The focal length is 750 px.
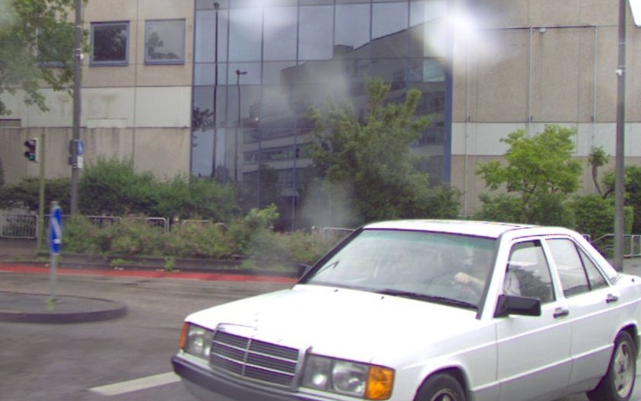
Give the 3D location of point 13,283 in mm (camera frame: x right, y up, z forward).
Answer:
(-5132, -1358, 12030)

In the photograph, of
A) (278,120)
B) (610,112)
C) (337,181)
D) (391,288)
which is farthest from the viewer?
(610,112)

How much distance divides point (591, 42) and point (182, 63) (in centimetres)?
2220

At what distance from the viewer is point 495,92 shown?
42000 millimetres

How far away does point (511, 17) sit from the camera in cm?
4211

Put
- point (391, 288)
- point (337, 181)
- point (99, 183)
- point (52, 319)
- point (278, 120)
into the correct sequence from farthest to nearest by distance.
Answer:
point (278, 120), point (337, 181), point (99, 183), point (52, 319), point (391, 288)

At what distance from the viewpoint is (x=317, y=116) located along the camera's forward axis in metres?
24.3

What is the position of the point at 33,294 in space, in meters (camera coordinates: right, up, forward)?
(-3.83, -1.23, 9.66)

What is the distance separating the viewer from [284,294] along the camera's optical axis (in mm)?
5335

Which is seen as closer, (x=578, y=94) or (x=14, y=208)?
(x=14, y=208)

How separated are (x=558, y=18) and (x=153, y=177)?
2540 centimetres

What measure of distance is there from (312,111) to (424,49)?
24.5 feet

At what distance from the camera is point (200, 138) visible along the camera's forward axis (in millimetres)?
30340

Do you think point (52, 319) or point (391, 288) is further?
point (52, 319)

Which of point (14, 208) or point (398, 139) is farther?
point (14, 208)

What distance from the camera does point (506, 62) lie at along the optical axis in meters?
42.0

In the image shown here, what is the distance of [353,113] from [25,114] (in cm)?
1452

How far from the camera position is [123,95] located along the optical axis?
99.7 feet

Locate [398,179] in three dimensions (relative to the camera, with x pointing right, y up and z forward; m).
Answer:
(2.22, 0.62, 23.78)

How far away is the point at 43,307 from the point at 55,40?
60.6 feet

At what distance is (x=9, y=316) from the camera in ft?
26.9

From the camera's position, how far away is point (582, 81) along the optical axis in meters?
41.9

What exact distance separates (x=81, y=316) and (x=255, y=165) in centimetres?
2198
